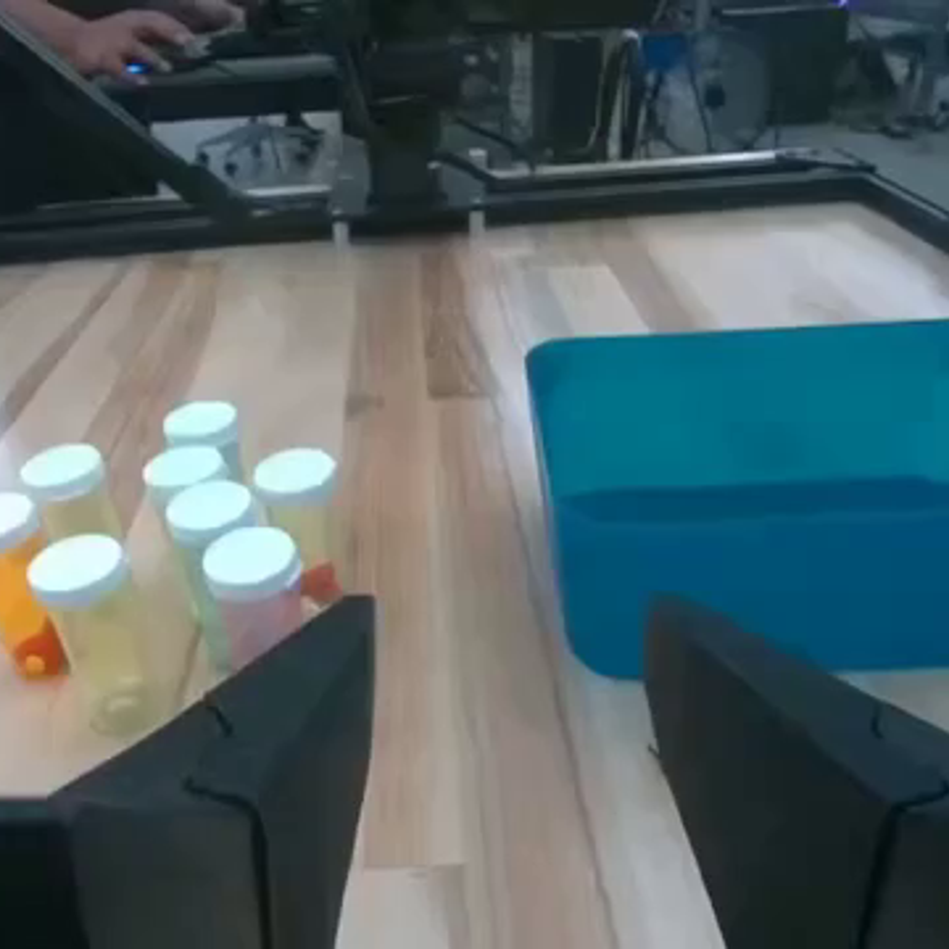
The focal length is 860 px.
Input: Would the teal basket located at (868, 483) sit on the right once the photo is rotated through 180 degrees?
Output: no
Input: If you stood behind the camera looking the way it points, which hand would be on the side of the teal basket located at (868, 483): left or right?
Output: right
